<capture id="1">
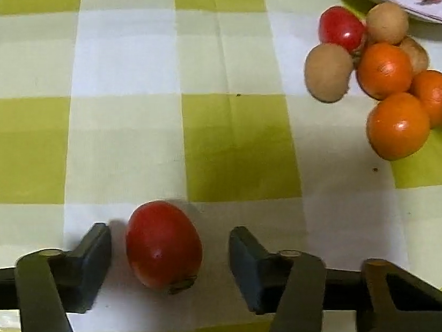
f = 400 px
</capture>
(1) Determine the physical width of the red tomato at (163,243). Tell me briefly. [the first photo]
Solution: The red tomato at (163,243) has a width of 2.9 centimetres.
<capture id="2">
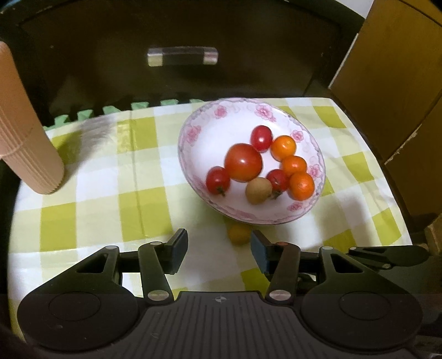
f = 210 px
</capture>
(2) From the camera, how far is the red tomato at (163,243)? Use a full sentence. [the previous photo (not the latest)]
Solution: The camera depth at the red tomato at (163,243) is 14.0 centimetres.
